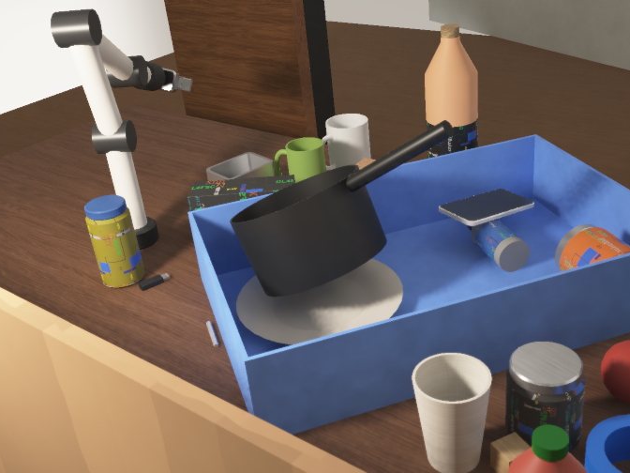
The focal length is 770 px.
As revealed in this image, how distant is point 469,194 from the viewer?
1.307 m

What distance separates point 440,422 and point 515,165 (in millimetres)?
654

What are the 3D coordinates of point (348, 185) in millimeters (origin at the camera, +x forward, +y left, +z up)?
(1029, -45, 68)

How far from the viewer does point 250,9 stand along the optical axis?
215.0cm

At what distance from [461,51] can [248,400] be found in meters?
0.679

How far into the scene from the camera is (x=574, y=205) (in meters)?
1.227

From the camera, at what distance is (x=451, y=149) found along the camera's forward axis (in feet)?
4.247

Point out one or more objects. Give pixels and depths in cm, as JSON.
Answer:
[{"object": "jar", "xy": [545, 390], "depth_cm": 77.7}, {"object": "plug", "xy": [153, 282], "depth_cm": 122.1}]

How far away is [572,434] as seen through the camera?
2.651 ft

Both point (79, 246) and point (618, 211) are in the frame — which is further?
point (79, 246)

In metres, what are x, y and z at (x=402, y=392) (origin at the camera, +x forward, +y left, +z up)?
(0.921, -0.105, -0.188)

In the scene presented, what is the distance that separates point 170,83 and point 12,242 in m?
0.415

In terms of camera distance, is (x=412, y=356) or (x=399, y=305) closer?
(x=412, y=356)

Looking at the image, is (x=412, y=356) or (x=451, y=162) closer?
(x=412, y=356)

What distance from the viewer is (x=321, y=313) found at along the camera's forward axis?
1.097m

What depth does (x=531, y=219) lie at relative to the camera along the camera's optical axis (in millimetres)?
1284

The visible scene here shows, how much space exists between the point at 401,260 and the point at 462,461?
45.3cm

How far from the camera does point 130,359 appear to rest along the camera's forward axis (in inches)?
23.47
